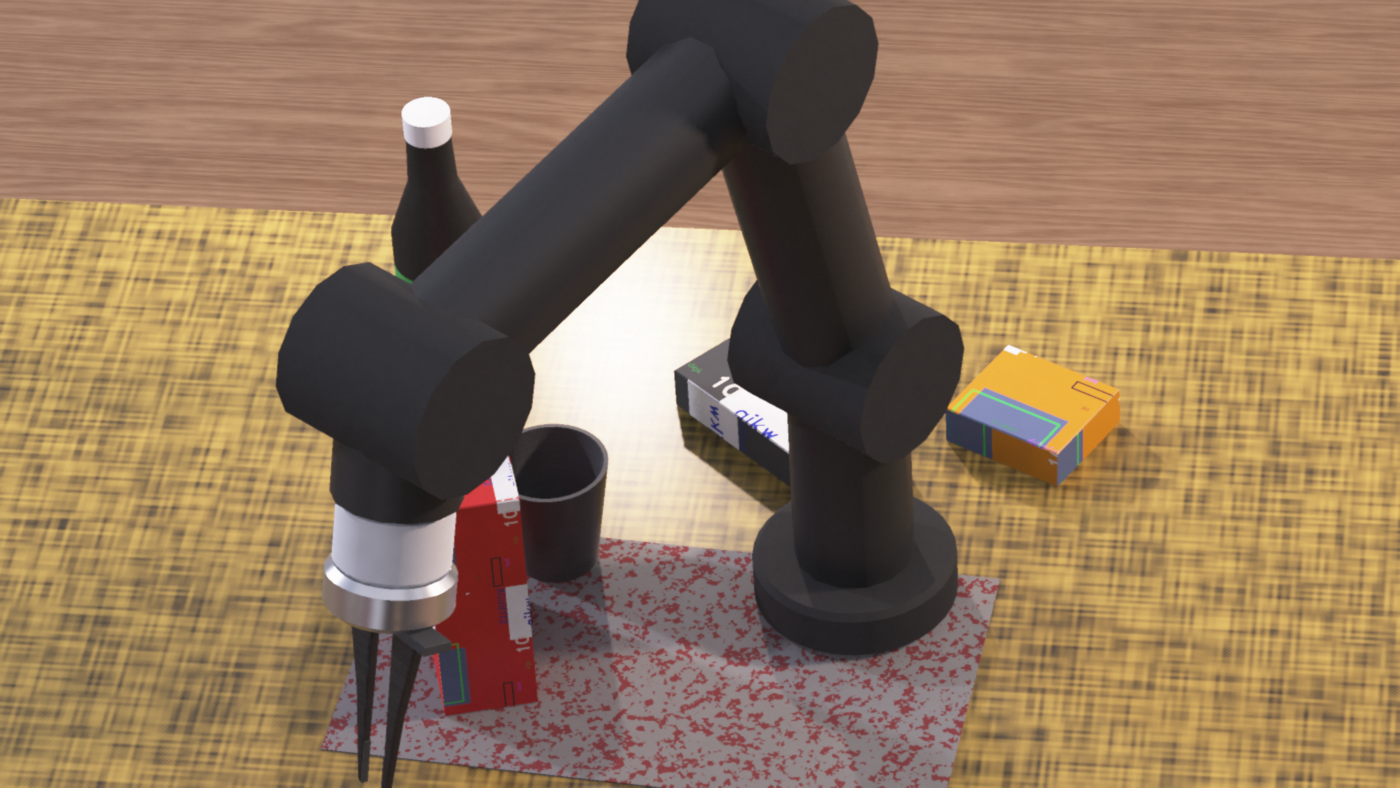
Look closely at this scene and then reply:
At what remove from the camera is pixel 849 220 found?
10.957ft

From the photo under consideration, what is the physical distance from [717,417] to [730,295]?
0.14 m

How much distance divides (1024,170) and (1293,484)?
1348mm

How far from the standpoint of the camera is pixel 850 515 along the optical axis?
3.50 m

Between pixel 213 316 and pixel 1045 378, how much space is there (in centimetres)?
56.3

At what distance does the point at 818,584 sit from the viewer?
139.62 inches

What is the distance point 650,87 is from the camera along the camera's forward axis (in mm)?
3206

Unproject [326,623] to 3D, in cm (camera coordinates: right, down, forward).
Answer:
(-23.3, 14.3, 359.5)

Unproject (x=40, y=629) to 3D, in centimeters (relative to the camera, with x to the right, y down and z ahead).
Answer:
(-41.3, 14.7, 360.5)

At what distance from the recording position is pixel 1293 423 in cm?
369.4

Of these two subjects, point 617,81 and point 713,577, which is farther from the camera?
point 617,81

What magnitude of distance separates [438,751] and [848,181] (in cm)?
45.5

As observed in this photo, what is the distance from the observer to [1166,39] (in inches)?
200.89

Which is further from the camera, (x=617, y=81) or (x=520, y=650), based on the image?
(x=617, y=81)

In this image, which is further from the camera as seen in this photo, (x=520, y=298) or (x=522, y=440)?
(x=522, y=440)

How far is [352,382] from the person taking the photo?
3.12 meters

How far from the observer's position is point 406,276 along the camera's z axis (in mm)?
3668

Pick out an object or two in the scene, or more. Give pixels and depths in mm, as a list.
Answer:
- cup (560, 499): 3555 mm
